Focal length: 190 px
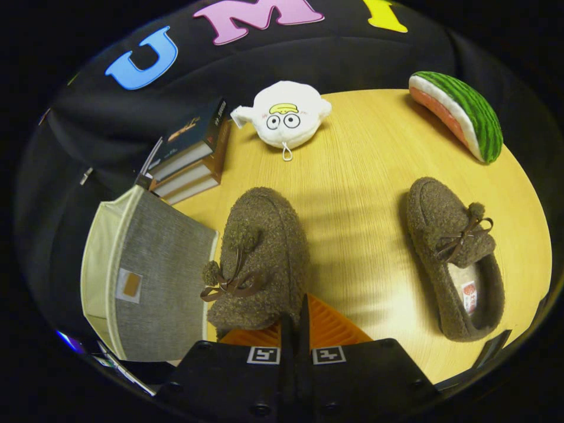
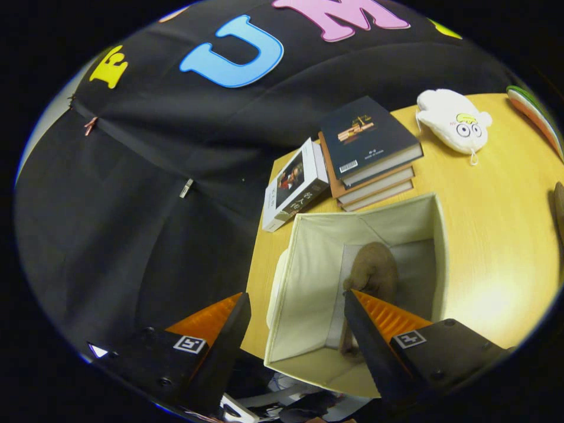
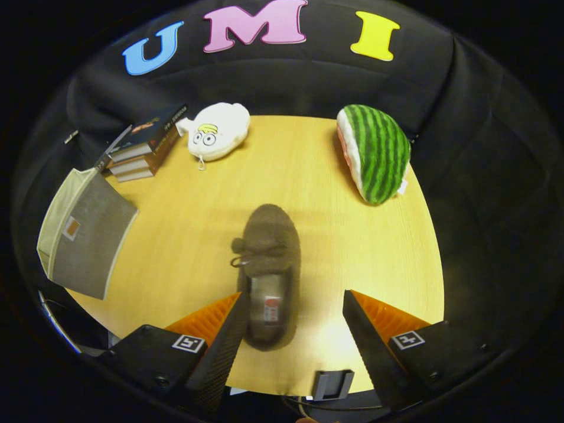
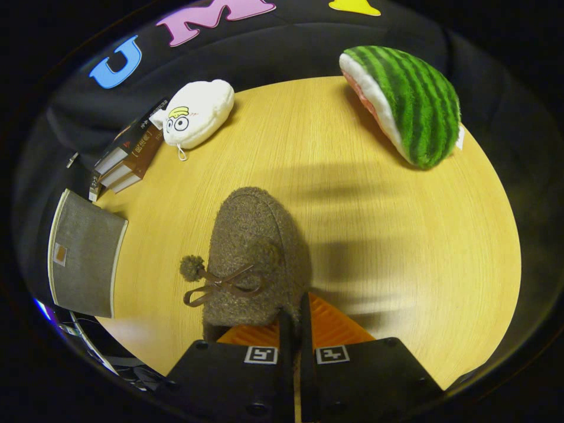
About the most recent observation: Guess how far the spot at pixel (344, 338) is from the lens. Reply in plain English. 7.4 centimetres, roughly.
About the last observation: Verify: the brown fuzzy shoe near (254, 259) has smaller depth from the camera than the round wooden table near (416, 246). yes
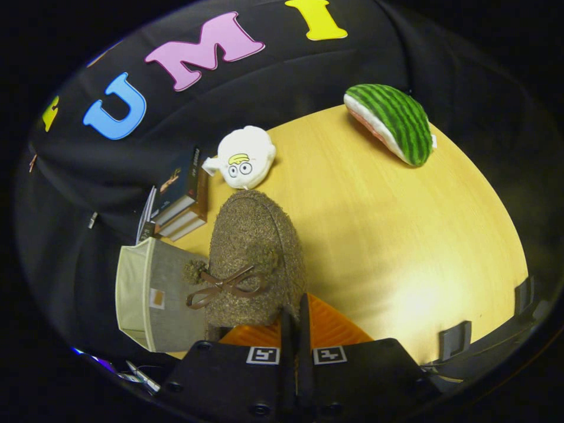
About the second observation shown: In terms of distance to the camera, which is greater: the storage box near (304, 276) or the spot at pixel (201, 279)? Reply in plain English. Probably the spot at pixel (201, 279).
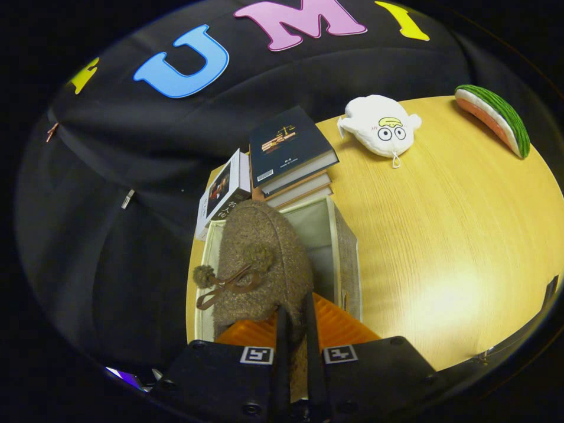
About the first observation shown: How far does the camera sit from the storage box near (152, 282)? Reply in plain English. About 17.9 centimetres from the camera.
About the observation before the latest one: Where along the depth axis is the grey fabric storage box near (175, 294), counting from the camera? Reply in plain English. Depth: 30.0 centimetres.
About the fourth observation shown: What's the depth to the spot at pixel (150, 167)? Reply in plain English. Looks like 40.4 centimetres.
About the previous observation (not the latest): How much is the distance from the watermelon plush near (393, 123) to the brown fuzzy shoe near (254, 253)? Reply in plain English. Close to 33.7 centimetres.
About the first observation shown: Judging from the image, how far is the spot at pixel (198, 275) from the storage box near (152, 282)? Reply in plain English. It's about 9.3 centimetres.
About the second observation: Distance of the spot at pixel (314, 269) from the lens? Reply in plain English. About 30.0 centimetres from the camera.
